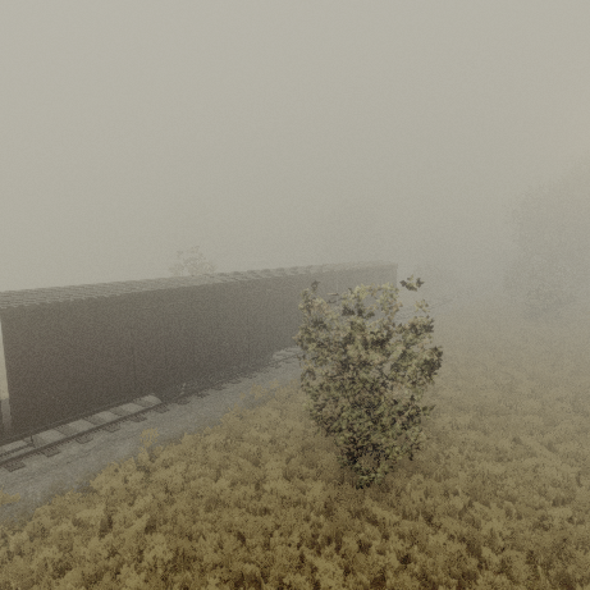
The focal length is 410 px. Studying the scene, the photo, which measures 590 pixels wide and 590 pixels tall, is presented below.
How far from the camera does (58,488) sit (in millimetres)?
10715

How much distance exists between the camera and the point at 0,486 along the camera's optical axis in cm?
1043

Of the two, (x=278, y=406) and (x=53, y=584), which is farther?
(x=278, y=406)

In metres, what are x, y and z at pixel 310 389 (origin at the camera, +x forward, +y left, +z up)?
(11.99, -0.41, -2.78)

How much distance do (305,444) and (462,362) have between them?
42.2 ft

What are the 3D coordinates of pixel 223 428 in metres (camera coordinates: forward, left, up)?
(14.65, 2.64, -4.86)

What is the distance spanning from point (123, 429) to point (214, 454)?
3.71 meters

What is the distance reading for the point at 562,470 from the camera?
39.7ft

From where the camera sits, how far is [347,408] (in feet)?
36.0

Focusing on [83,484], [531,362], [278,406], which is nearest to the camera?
[83,484]

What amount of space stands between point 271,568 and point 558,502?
25.5 feet

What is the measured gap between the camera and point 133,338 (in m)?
13.5

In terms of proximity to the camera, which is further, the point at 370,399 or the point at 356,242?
the point at 356,242

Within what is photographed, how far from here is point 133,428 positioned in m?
14.0

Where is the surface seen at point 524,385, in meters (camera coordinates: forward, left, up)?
(18.48, -9.82, -3.96)

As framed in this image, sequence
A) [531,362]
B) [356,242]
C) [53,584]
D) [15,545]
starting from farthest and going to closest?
[356,242], [531,362], [15,545], [53,584]

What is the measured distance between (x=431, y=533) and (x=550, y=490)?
3928 mm

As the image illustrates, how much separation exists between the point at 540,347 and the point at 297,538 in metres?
21.9

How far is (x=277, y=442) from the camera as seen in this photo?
1406cm

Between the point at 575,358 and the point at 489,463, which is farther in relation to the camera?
the point at 575,358

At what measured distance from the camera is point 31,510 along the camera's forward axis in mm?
9976

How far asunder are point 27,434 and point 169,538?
507 cm

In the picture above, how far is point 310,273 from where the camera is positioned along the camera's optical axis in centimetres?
2218
